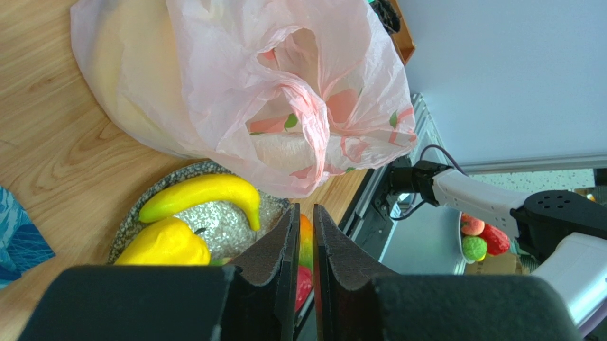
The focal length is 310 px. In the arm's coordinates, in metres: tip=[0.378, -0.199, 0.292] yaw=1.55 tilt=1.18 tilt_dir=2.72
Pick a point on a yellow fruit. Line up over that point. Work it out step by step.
Yellow fruit: at (211, 187)
Going straight down, the gripper lands at: (148, 214)
Offset right in the image: about 0.066 m
Offset up in the image: about 0.032 m
Image right, in the arm's axes = (cos(yaw), sin(yaw)) = (cos(1.55), sin(1.55)) = (0.021, 1.000)
Image up, in the arm's axes = (-sin(yaw), cos(yaw)) = (-1.000, 0.021)
Move = offset right * image right + offset up * image up = 0.066 * (0.021, 1.000) + 0.032 * (-1.000, 0.021) = (-0.031, 0.067) m
New position = tip + move = (0.378, -0.199) + (-0.031, 0.067) = (0.347, -0.132) m
Distance to move = sqrt((-0.031)^2 + 0.067^2) = 0.074 m
Lined up already (within 0.02 m)? 0.074 >= 0.02, so no
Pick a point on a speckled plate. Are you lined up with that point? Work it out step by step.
Speckled plate: at (216, 219)
Going straight down, the gripper lands at: (148, 214)
Offset right in the image: about 0.092 m
Offset up in the image: about -0.005 m
Image right, in the arm's axes = (cos(yaw), sin(yaw)) = (cos(1.55), sin(1.55)) = (0.021, 1.000)
Image up, in the arm's axes = (-sin(yaw), cos(yaw)) = (-1.000, 0.021)
Move = offset right * image right + offset up * image up = 0.092 * (0.021, 1.000) + (-0.005) * (-1.000, 0.021) = (0.007, 0.092) m
New position = tip + move = (0.378, -0.199) + (0.007, 0.092) = (0.385, -0.107) m
Distance to move = sqrt(0.007^2 + 0.092^2) = 0.092 m
Lined up (within 0.02 m)? 0.092 >= 0.02, so no
